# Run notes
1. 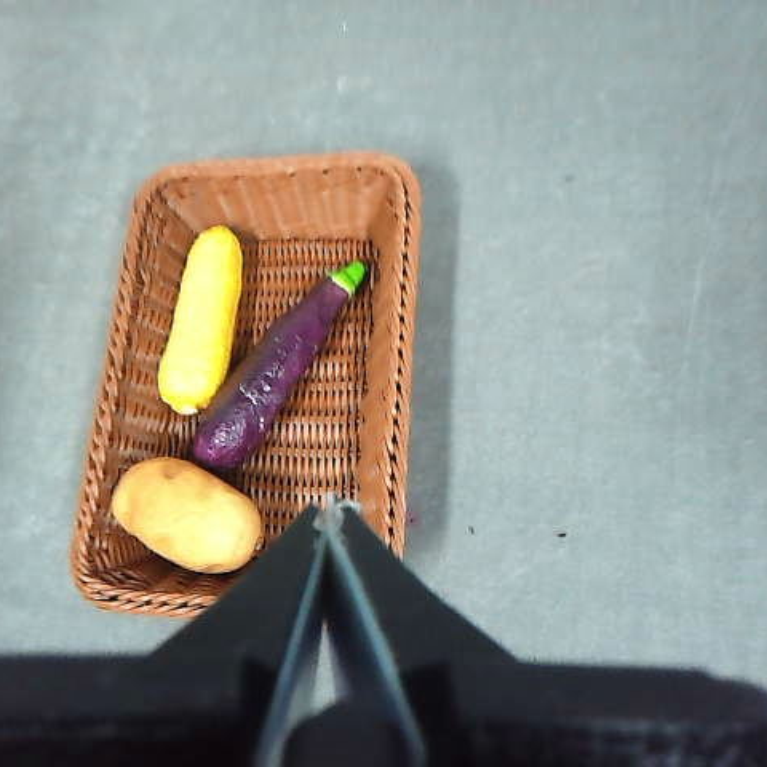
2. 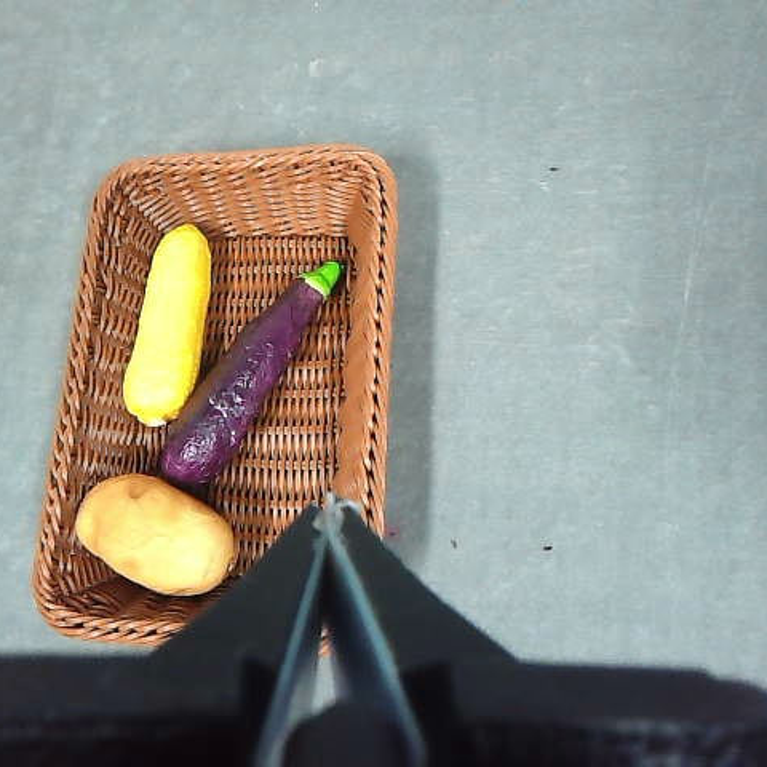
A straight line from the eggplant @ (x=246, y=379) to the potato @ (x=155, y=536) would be 10.0 cm long.
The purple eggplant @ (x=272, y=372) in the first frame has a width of 3.3 cm.
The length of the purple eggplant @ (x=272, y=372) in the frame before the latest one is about 14.7 cm.
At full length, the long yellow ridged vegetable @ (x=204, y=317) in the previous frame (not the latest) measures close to 13.0 cm.
